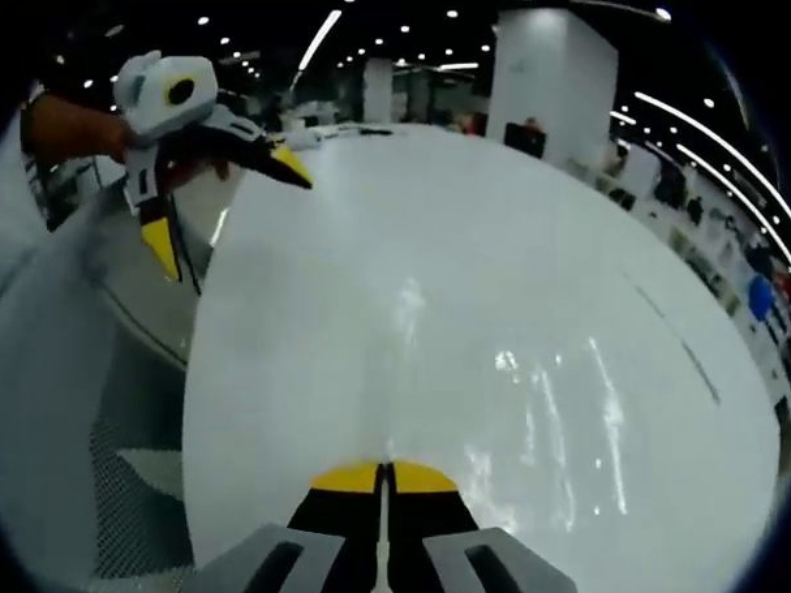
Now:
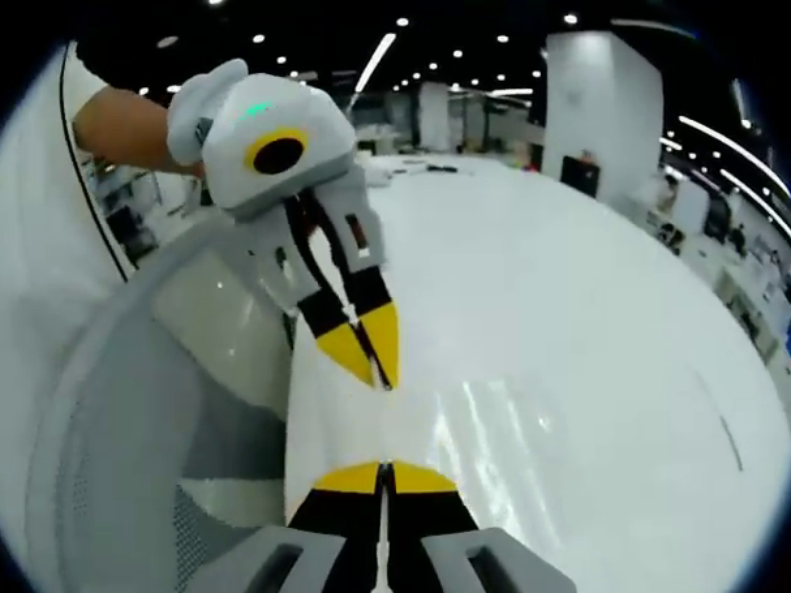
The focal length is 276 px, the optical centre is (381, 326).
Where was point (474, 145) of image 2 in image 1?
[418, 117]
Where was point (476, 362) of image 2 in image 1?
[389, 275]
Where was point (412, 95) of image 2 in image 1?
[356, 71]
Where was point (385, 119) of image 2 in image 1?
[328, 95]
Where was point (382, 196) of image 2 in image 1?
[313, 155]
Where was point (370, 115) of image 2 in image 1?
[313, 92]
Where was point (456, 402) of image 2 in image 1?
[365, 310]
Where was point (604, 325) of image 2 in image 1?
[537, 247]
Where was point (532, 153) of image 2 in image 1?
[476, 122]
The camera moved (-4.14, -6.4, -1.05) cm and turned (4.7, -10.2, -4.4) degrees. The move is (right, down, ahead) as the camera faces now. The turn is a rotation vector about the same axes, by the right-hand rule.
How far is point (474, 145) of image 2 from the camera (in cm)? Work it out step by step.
Match in image 1: (418, 117)
Lens distortion: too large to triangulate
Depth ≈ 362.0 cm
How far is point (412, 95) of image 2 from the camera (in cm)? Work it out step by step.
Match in image 1: (356, 71)
Lens distortion: too large to triangulate
Depth ≈ 342.1 cm
